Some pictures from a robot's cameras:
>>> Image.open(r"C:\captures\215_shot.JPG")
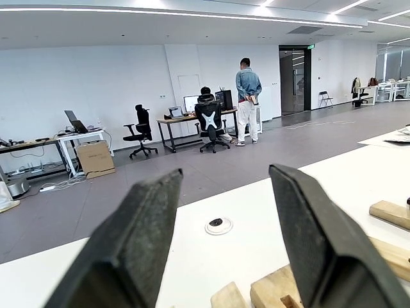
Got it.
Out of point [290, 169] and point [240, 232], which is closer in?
point [290, 169]
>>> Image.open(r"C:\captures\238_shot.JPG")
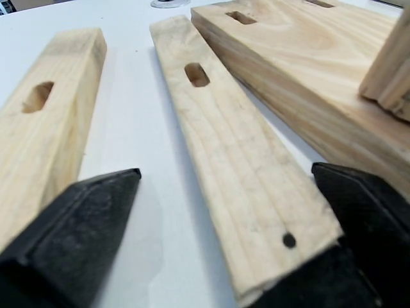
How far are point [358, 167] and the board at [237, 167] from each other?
6 cm
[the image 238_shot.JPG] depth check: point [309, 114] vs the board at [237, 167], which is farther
point [309, 114]
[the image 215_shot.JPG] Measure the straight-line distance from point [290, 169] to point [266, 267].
27 cm
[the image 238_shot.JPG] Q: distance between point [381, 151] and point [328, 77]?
4 cm
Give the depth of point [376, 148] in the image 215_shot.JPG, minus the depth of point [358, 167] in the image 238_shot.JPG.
64 cm
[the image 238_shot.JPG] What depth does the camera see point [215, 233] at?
6 cm
